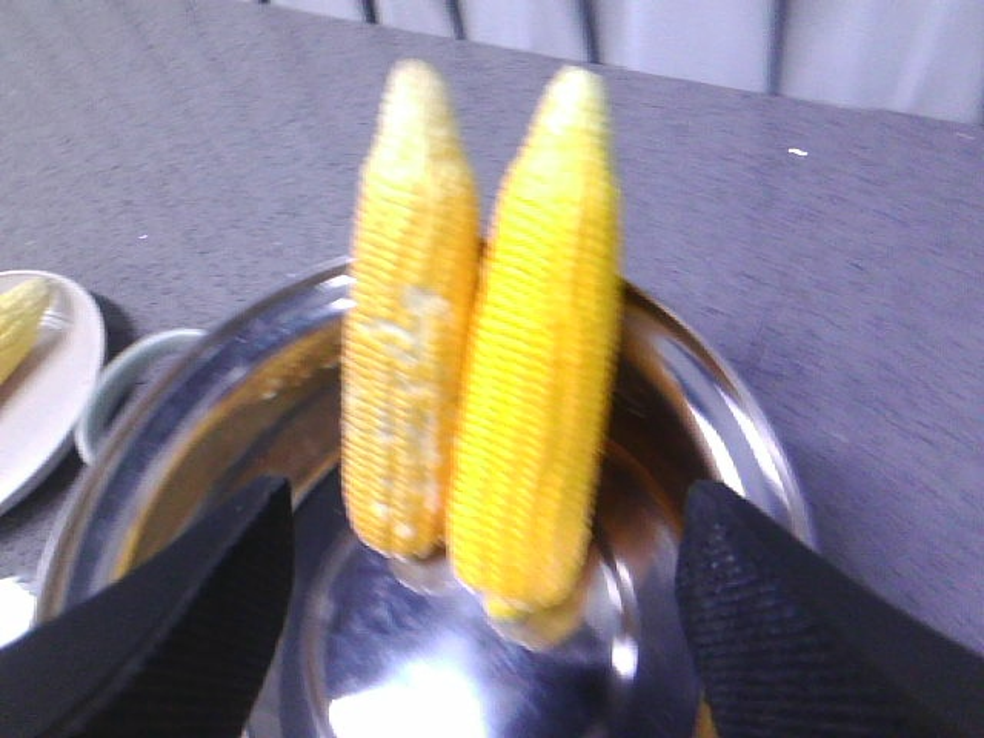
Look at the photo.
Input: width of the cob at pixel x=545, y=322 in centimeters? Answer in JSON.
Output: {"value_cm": 4.7}
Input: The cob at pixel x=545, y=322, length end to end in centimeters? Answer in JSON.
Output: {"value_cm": 20.1}
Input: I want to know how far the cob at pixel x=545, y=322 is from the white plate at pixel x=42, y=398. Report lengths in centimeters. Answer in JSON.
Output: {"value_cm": 38.5}
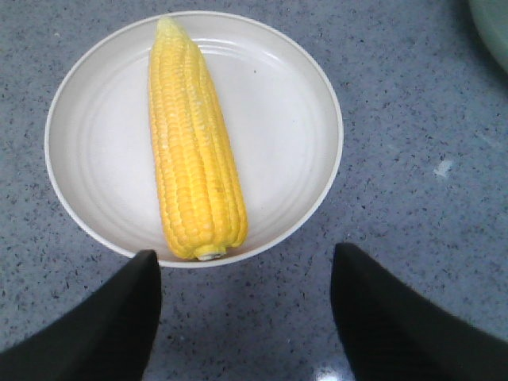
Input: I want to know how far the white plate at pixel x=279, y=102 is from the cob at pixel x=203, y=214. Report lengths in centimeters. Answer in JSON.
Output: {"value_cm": 12.3}
